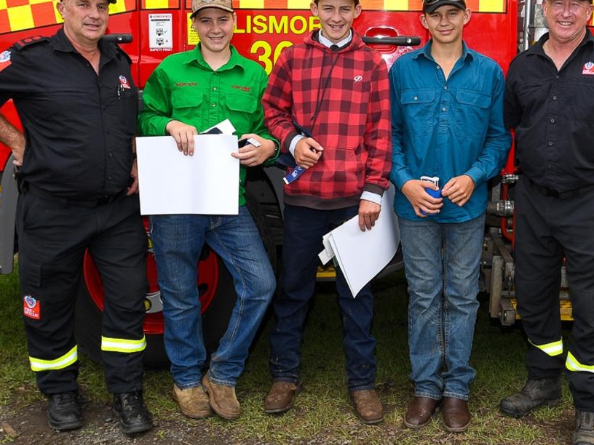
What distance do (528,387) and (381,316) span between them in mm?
1330

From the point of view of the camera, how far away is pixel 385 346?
12.5 ft

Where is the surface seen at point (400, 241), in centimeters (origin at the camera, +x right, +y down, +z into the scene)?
(44, 8, 297)

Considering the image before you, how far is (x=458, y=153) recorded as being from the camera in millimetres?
2722

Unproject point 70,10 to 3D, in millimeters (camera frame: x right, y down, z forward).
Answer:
(-853, -801, 2609)

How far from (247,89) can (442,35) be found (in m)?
0.79

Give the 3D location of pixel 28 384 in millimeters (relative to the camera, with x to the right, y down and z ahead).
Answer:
(-1290, 778, 3383)

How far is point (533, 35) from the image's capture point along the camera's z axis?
9.62ft

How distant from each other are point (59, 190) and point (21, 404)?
3.74 feet

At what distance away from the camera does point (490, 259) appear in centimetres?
330

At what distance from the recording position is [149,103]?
281cm

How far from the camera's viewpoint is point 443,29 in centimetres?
264

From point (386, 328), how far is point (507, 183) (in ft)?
4.38

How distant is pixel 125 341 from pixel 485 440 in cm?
153

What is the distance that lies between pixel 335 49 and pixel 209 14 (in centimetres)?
51

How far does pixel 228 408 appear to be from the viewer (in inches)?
118

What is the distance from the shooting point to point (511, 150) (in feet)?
10.1

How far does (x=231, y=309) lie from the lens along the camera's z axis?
3252 millimetres

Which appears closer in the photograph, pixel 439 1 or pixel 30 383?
pixel 439 1

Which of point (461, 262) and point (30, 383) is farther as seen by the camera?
point (30, 383)
